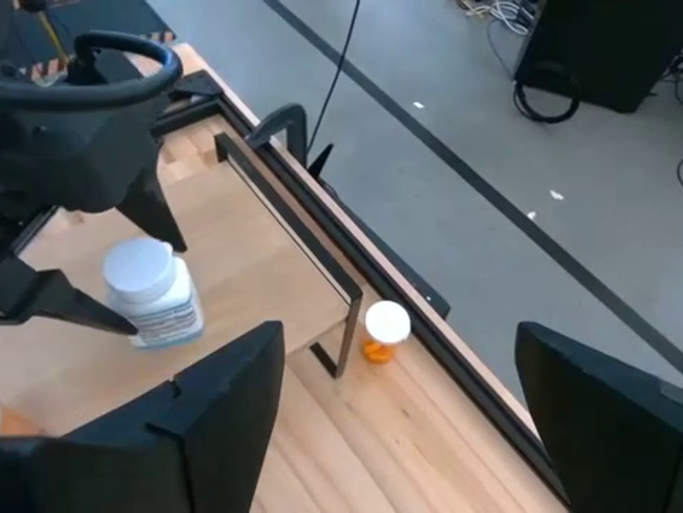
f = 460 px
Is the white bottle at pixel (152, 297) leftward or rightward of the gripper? Left.
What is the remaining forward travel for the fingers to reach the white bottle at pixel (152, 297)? 155 mm.
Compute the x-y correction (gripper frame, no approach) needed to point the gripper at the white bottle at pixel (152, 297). 135 mm left, 63 mm down.
